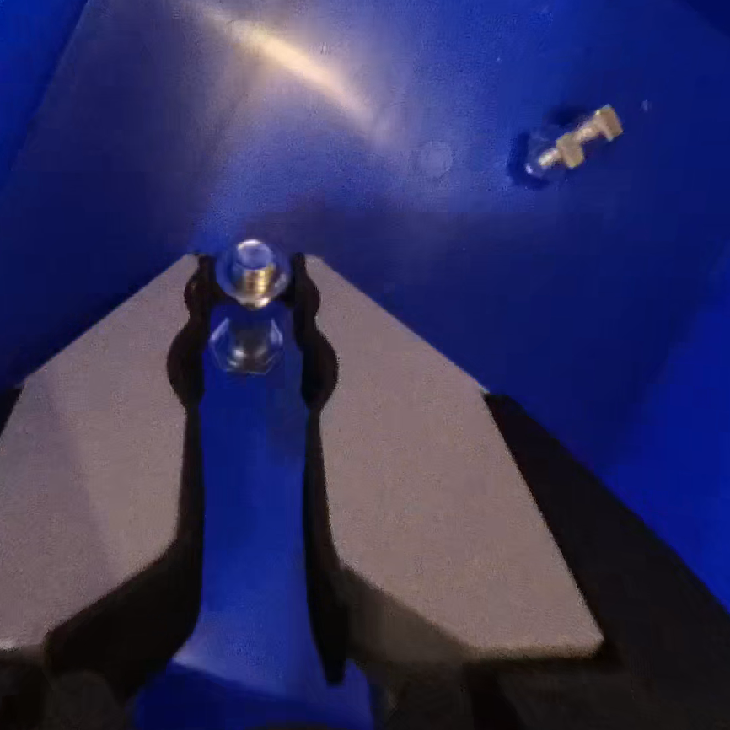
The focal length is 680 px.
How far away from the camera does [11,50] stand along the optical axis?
111mm

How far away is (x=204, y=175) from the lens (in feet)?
0.519

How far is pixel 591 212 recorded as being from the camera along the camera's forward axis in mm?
195

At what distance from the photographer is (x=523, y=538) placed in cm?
7.9

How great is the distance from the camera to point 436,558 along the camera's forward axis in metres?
0.075

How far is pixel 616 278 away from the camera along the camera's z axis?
0.664 feet

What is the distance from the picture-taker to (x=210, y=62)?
6.01 inches

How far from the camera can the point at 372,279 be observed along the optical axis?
0.179m

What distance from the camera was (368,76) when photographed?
0.166m
